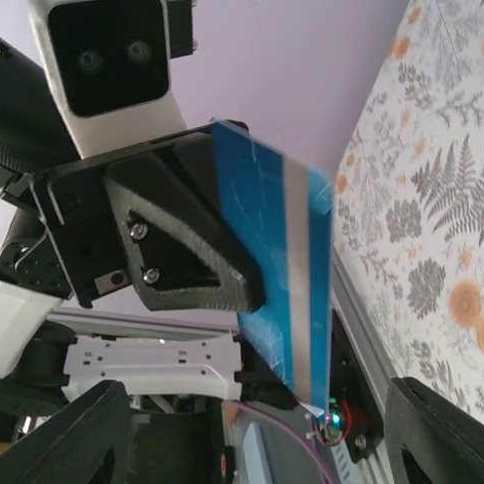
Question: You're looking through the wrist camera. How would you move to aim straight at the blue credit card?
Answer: 2 mm right / 38 mm up

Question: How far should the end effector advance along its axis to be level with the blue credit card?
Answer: 29 mm

